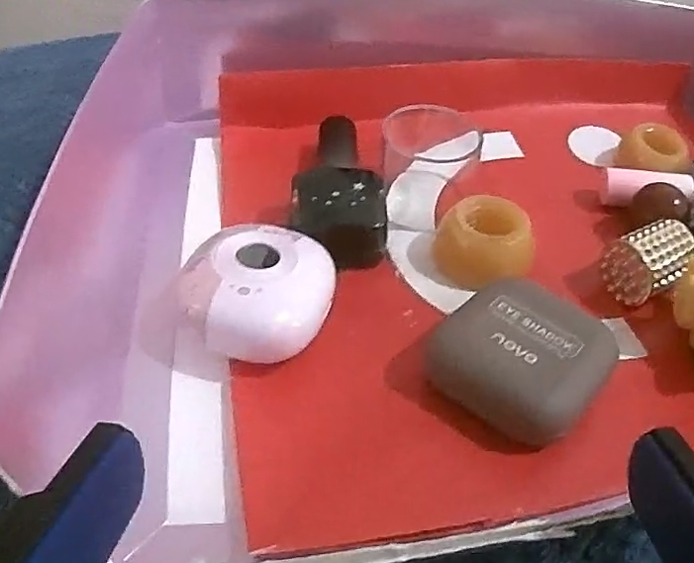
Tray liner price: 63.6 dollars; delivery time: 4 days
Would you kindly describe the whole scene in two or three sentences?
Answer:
Several small objects, including cosmetics and ring-shaped pieces, are spread out in a translucent pink tray with a red lining marked with white shapes. The tray appears to rest on dark blue fabric. Two dark gripper tips reach in from the bottom corners.
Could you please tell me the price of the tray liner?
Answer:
63.6 dollars
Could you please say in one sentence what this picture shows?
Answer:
It shows a pink-walled tray lined with red, holding a collection of small items, with dark gripper tips at the lower corners.
What's the camera's distance to the pink-walled tray at (70, 261)?
Answer:
I'd estimate 14.9 cm.
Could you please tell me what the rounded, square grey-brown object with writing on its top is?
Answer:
It is an eye shadow case.
